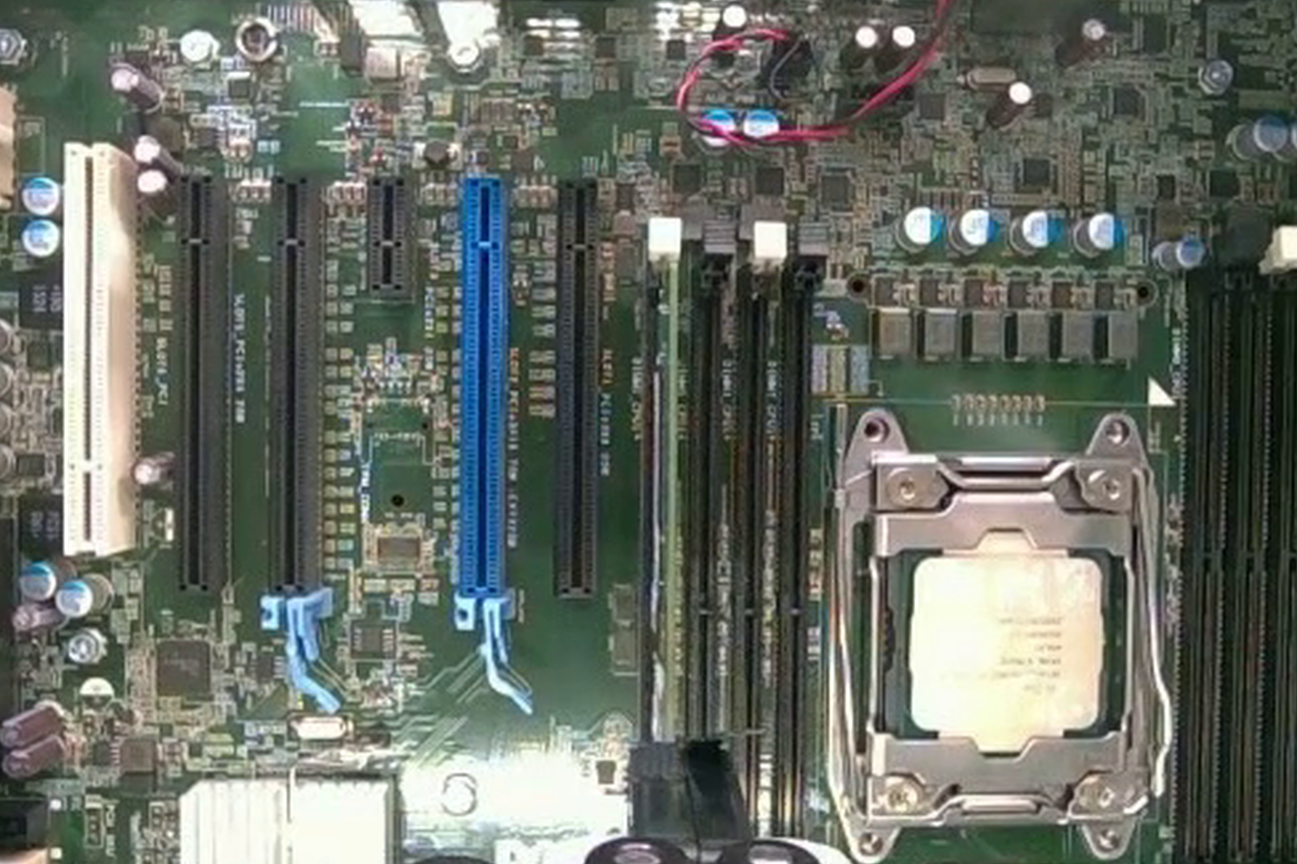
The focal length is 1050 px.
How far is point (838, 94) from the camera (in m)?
0.235
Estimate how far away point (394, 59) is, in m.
0.231
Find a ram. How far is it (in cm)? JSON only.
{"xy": [676, 514], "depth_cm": 23.2}
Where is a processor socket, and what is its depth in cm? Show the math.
Position in the image: (1005, 634)
Edges: (999, 455), (999, 822)
Apparent size = 822 - 455 = 367 px
Actual size: about 8.3 cm
Distance = focal length * actual size / apparent size = 1050 * 8.3 / 367 = 23.7 cm
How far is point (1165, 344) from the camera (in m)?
0.240
